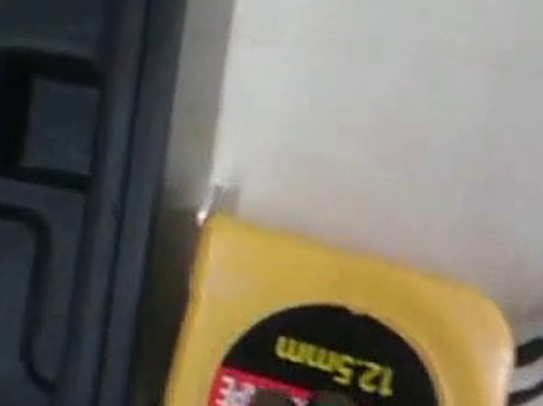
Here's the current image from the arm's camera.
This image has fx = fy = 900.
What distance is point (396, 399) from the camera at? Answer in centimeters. It's 15.1 centimeters away.
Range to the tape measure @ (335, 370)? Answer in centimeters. Somewhere near 15.1 centimeters.
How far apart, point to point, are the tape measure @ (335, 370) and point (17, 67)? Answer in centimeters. I'd say 7.1 centimeters.
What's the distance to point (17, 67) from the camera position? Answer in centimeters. Its depth is about 14.1 centimeters.
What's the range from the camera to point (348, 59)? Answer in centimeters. Roughly 16.7 centimeters from the viewpoint.
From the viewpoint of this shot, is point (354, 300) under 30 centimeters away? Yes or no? yes
